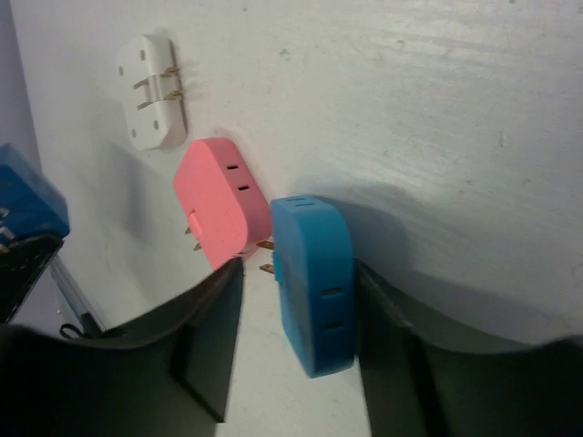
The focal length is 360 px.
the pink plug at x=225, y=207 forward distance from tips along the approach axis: 1.5 inches
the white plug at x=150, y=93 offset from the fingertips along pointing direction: 4.5 inches
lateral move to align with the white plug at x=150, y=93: Left: 3.4 inches
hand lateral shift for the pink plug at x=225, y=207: Left: 1.4 inches
